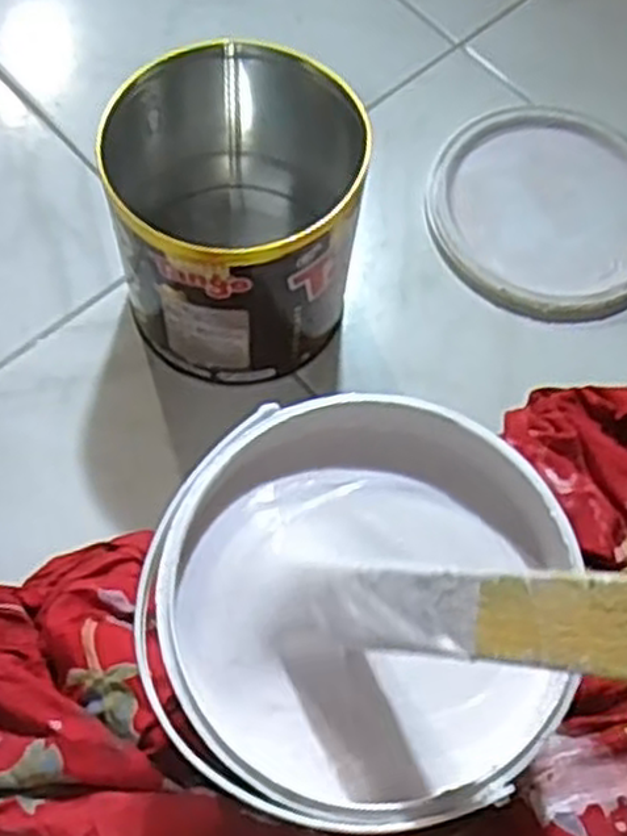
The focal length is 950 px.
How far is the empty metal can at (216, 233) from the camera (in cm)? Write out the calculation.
Opposite edges: (232, 38), (232, 384)
Real span ≈ 21.3 cm
Span in pixels = 384 - 38 = 346 px
Depth = focal length * real span / span in pixels = 950 * 21.3 / 346 = 58.5 cm
